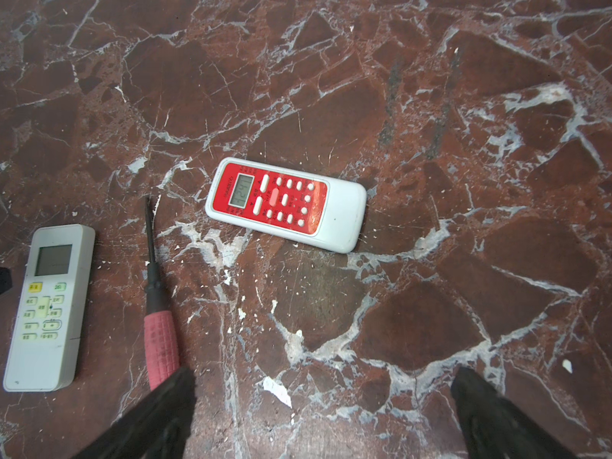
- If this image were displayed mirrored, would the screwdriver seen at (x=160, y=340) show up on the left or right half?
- right
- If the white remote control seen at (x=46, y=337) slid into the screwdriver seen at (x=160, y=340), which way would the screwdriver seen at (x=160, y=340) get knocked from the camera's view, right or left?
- right
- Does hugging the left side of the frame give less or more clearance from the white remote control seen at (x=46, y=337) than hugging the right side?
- less
